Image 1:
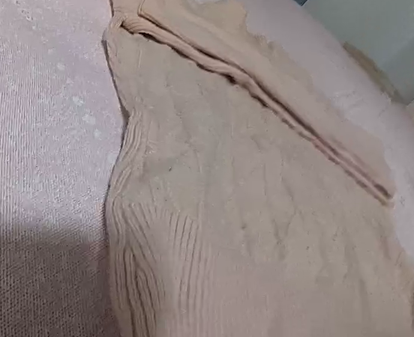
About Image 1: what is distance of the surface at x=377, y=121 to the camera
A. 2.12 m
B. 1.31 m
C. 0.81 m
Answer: C.
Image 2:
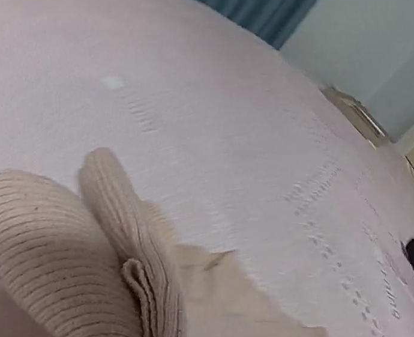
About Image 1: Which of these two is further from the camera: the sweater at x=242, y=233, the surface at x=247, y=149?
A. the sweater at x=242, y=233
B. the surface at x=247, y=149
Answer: B.
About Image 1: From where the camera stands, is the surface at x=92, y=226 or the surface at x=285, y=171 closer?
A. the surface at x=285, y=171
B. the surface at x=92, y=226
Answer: B.
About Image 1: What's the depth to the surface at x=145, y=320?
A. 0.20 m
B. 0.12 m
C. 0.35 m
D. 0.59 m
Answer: B.
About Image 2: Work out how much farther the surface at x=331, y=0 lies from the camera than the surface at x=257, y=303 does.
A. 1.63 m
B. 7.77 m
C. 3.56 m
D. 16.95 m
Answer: A.
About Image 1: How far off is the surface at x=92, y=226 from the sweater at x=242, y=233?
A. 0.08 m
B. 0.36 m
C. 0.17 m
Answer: A.
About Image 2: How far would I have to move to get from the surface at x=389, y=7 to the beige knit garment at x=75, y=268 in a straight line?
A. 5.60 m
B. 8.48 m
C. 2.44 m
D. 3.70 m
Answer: C.
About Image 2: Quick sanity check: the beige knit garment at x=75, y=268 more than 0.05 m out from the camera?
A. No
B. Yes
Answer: B.
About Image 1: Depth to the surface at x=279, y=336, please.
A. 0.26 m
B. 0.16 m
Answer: B.
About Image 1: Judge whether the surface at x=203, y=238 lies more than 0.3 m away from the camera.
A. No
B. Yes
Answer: A.
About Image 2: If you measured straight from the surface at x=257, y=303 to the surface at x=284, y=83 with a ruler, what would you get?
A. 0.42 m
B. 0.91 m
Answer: B.
